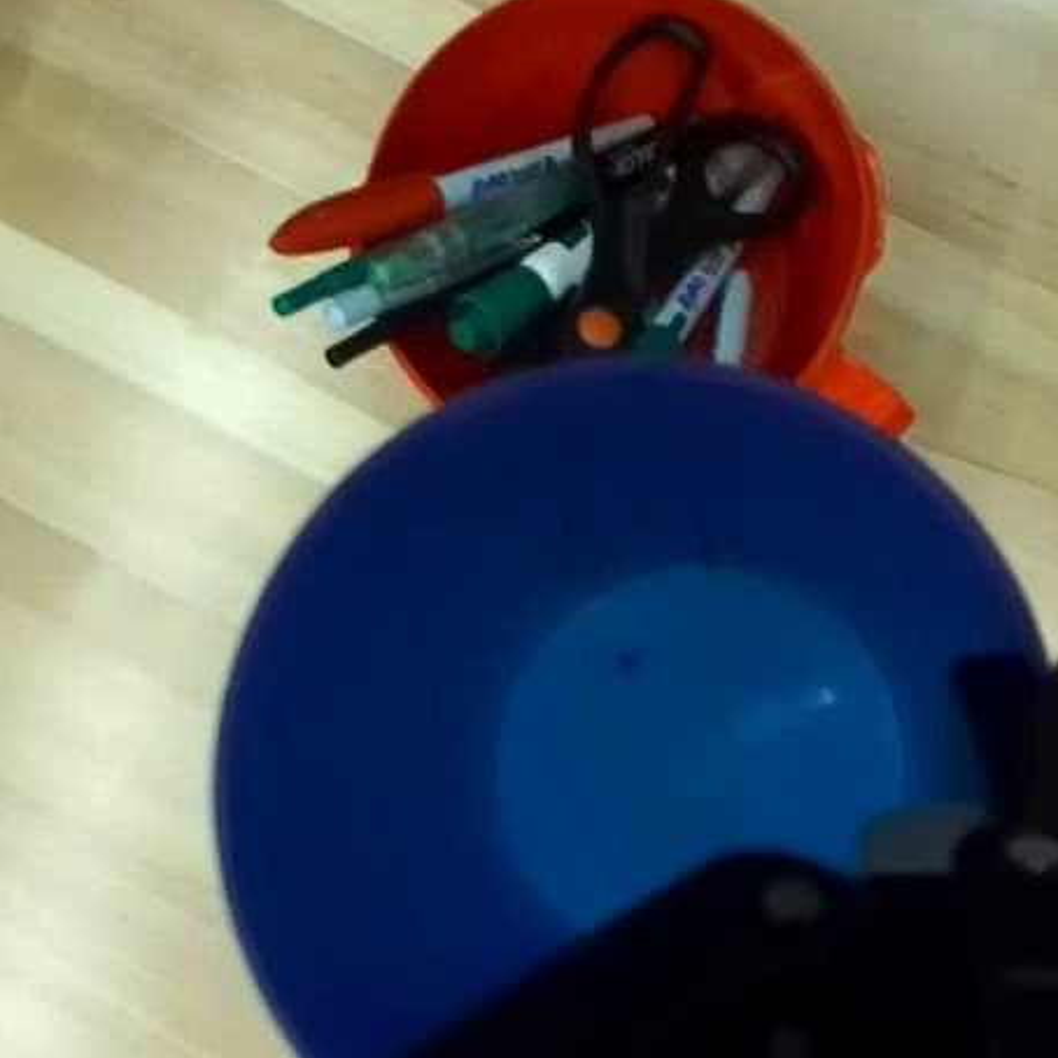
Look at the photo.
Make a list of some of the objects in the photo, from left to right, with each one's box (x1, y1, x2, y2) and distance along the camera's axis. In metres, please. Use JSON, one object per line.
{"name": "marker", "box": [270, 117, 653, 254], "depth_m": 0.450}
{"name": "marker", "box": [273, 168, 580, 331], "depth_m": 0.454}
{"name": "marker", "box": [450, 224, 594, 357], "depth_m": 0.459}
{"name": "black scissors", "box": [559, 16, 809, 352], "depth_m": 0.489}
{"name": "marker", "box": [634, 168, 785, 357], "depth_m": 0.458}

